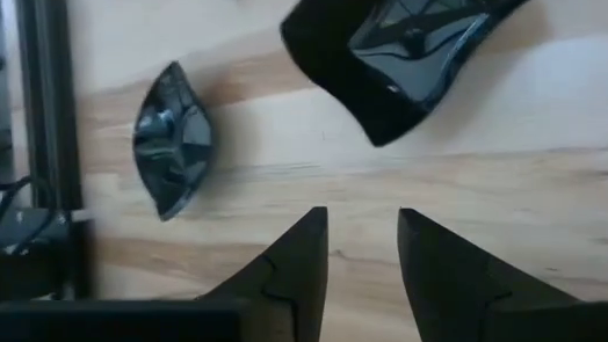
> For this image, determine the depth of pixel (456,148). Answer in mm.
175 millimeters.
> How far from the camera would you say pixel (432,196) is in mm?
184 millimeters.
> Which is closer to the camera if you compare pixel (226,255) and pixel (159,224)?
Pixel (226,255).
